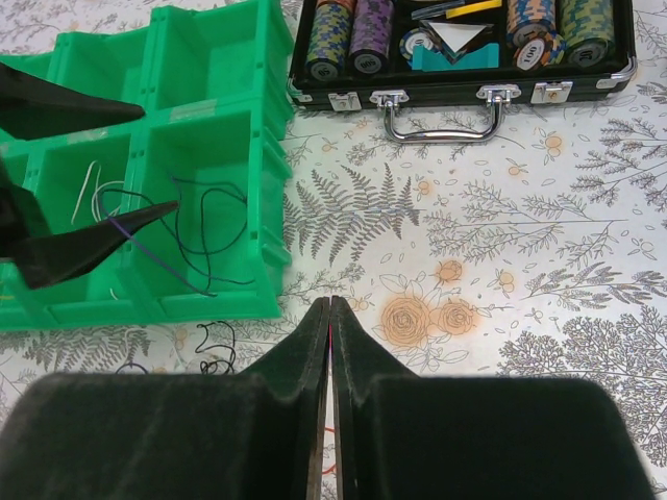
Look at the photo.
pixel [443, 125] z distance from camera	0.386 m
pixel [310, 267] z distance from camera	0.379 m
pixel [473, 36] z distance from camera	0.379 m
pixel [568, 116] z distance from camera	0.358 m
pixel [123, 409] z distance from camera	0.032 m
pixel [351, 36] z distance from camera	0.399 m
